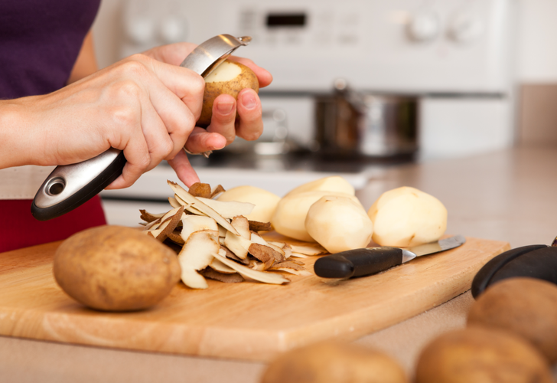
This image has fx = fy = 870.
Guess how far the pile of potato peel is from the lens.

0.602 m

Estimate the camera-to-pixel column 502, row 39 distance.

1.584 m

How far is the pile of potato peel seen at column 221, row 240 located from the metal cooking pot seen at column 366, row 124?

0.949 m

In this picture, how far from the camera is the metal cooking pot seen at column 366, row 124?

1.518 m

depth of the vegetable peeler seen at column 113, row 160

0.613 m

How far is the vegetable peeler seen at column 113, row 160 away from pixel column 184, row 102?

0.069 m

